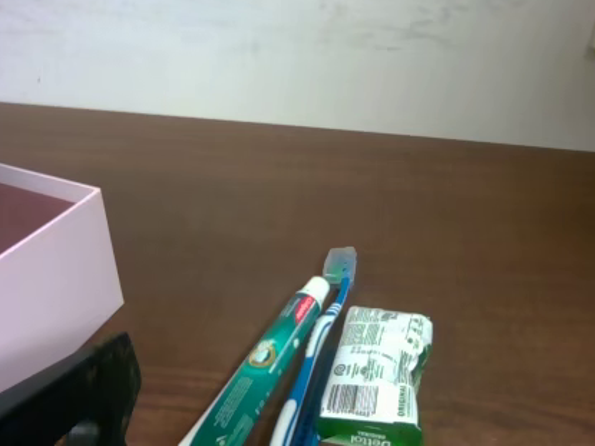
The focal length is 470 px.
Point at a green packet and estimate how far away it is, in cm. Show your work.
Pixel: (369, 407)
Opposite edges: (330, 374), (419, 382)
Apparent size = √((419 - 330)² + (382 - 374)²) = 89 px
Physical size ≈ 4.9 cm
Depth = focal length × physical size / apparent size = 470 × 4.9 / 89 = 25.9 cm
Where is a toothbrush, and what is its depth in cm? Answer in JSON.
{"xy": [340, 264], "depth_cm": 36.2}
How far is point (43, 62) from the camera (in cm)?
57.0
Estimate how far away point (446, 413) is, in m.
0.274
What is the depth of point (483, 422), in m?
0.272
